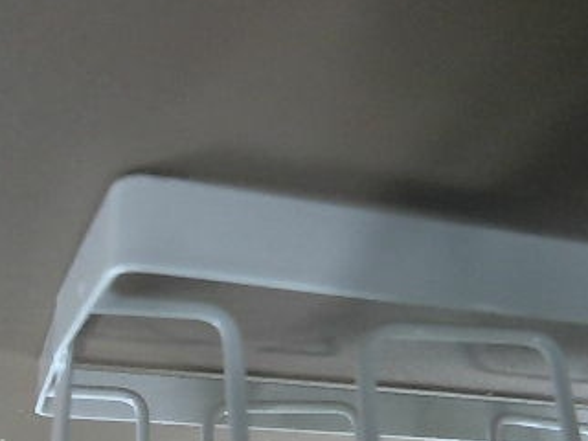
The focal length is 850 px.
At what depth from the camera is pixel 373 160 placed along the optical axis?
118mm

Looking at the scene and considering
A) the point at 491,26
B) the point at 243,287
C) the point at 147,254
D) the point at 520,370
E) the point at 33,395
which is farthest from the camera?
the point at 33,395

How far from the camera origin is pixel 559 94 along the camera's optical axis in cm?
10.2

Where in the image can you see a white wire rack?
[395,252]

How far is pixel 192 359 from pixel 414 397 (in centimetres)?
7.2

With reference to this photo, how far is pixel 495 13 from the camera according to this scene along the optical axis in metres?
0.088

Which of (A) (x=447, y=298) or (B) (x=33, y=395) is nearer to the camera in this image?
(A) (x=447, y=298)

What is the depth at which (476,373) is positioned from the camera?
23.4 cm

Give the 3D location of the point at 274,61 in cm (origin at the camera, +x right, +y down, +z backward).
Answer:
(-0.2, -1.7, -9.5)

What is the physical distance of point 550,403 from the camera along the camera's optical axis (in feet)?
0.900

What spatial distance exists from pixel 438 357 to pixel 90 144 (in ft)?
0.415

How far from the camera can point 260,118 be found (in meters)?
0.107

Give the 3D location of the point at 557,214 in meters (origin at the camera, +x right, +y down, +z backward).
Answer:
(0.040, -0.001, -0.134)

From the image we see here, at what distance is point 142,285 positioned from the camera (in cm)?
15.1

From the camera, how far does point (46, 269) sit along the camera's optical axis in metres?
0.158

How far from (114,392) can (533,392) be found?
12.9 cm

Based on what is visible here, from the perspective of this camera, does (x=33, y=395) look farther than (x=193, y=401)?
Yes

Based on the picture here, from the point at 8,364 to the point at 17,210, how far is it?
11.5cm
